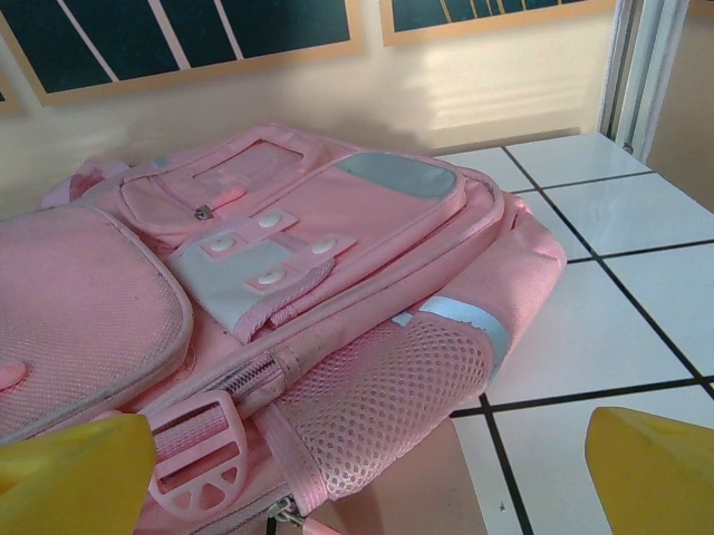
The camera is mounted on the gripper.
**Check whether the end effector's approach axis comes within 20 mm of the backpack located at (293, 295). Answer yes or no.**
no

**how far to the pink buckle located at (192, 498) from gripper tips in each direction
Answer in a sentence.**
The fingertips need to go 57 mm to the left, 60 mm down and 28 mm forward.

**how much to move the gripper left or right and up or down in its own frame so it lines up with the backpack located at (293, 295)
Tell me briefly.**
It's 31 mm to the left and 27 mm down.

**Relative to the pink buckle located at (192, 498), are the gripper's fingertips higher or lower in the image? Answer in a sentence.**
In the image, the gripper's fingertips appear higher than the pink buckle located at (192, 498).

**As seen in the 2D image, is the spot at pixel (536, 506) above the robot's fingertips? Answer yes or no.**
No.

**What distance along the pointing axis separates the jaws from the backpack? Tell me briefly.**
Approximately 106 mm.

